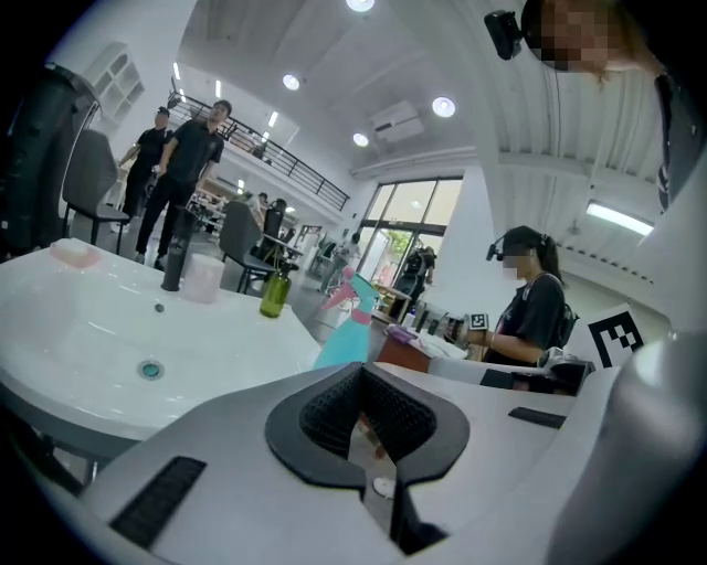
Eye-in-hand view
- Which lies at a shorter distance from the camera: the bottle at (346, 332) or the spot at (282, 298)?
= bottle at (346, 332)
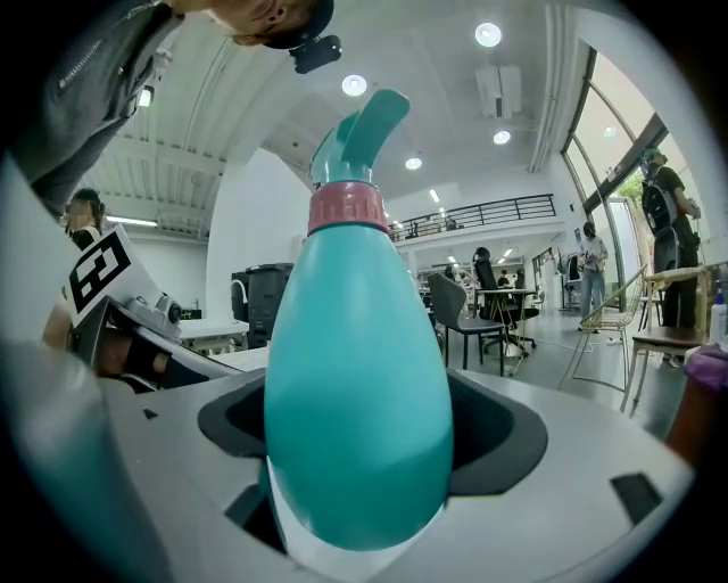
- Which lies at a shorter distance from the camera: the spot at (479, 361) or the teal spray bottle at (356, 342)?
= teal spray bottle at (356, 342)
